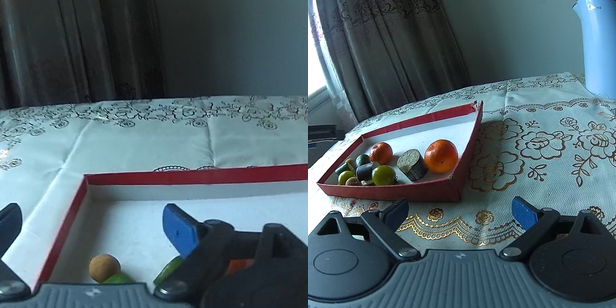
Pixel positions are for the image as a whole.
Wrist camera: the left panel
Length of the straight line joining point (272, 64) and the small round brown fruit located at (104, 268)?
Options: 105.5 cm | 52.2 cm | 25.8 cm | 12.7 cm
105.5 cm
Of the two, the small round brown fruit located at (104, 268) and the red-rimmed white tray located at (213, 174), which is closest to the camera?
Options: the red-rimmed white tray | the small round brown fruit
the small round brown fruit
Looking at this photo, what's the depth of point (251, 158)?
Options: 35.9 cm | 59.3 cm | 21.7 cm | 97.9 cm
35.9 cm
